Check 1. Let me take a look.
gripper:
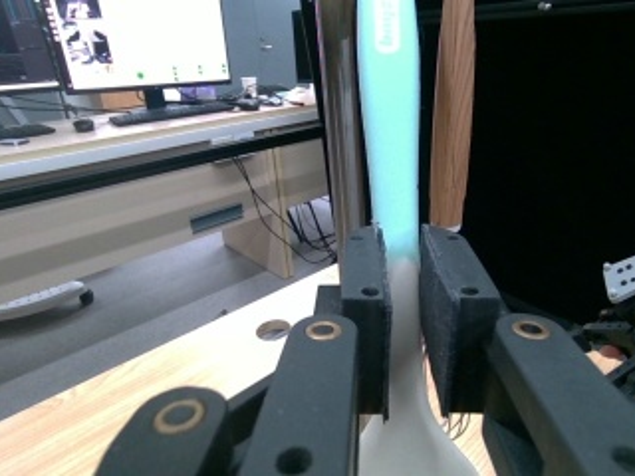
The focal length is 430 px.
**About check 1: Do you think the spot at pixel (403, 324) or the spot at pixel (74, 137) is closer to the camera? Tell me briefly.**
The spot at pixel (403, 324).

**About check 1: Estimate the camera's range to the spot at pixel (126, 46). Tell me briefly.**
The spot at pixel (126, 46) sits about 1.58 m away.

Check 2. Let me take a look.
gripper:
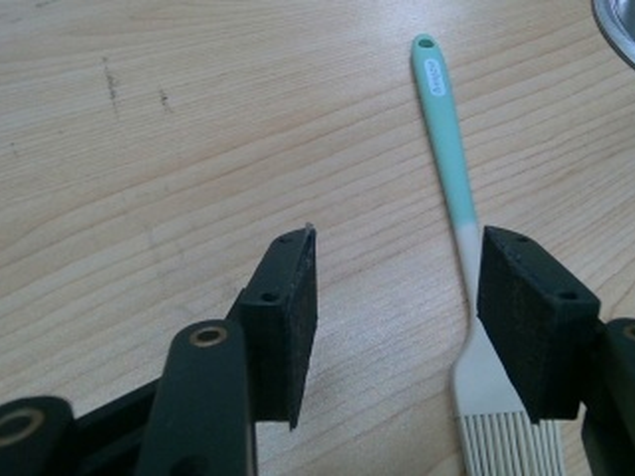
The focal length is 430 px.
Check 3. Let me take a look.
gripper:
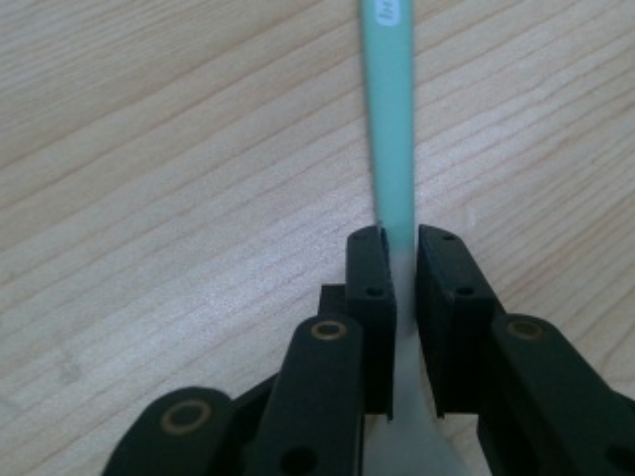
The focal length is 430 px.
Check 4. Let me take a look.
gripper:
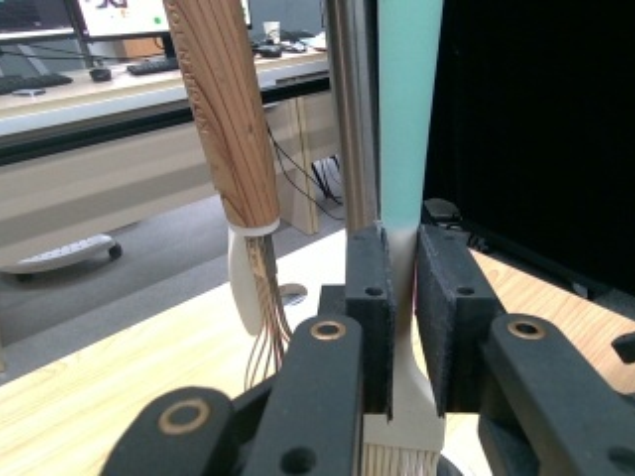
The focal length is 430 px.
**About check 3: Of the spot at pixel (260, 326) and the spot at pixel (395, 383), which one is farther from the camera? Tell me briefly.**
Probably the spot at pixel (260, 326).

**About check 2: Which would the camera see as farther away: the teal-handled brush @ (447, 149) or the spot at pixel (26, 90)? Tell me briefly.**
I think the spot at pixel (26, 90).

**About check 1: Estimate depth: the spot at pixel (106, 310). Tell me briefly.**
Roughly 1.78 m from the viewpoint.

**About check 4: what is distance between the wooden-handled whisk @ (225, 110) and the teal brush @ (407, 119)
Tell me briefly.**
Straight line: 0.05 m.

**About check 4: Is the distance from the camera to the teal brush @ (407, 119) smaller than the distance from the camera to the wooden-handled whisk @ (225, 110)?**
Yes.

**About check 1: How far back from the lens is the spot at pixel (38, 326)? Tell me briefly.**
Around 1.73 m.

